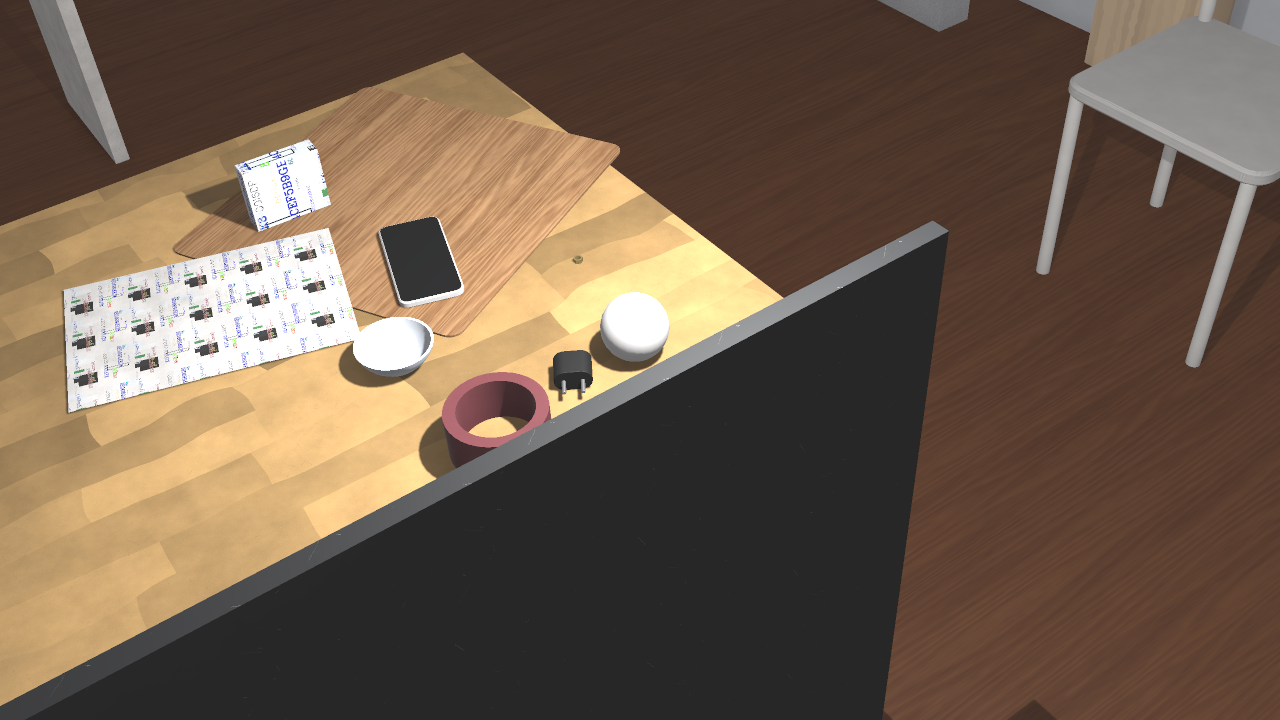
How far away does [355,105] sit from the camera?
68.86 inches

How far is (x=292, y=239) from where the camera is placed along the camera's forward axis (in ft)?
5.036

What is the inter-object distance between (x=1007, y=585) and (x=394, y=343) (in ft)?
4.237

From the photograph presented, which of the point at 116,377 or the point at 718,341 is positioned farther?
the point at 116,377

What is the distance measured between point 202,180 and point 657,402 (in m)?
0.846

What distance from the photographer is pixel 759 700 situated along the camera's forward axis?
1.444 metres

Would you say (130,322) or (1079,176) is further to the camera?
(1079,176)

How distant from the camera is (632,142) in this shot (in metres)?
3.307

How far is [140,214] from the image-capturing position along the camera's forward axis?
62.63 inches

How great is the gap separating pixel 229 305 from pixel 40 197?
82.24 inches

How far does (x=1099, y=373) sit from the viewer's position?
2620 mm

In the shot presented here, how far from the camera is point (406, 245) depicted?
150.3 centimetres

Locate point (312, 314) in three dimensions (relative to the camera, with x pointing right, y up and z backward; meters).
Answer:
(-0.352, 0.049, -1.432)

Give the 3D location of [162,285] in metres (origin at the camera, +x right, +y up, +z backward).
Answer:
(-0.531, 0.083, -1.482)

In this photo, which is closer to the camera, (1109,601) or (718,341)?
(718,341)

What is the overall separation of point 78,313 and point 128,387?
0.152 metres

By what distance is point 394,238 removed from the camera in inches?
59.61
